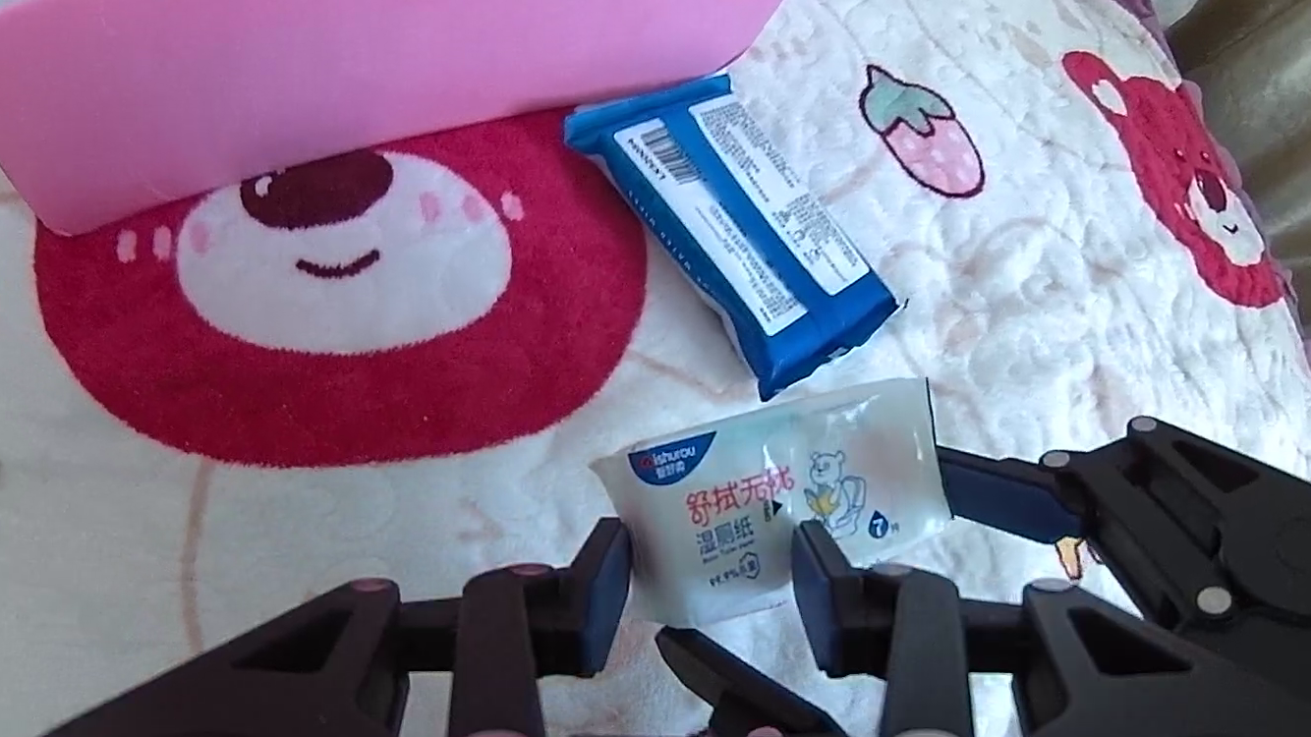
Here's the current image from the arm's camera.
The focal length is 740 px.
Q: which direction does the wipes pack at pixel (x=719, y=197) need to be dragged to reach the pink box at pixel (x=119, y=85), right or left?
Options: left | right
A: left
Q: Relative to where the pink box at pixel (x=119, y=85) is, is the wipes pack closer to the lens or farther from it?
Options: farther | closer
A: farther
Q: quick one: in the image, would the pink box at pixel (x=119, y=85) go down or up to get to the wipes pack?
Options: down | up
A: down
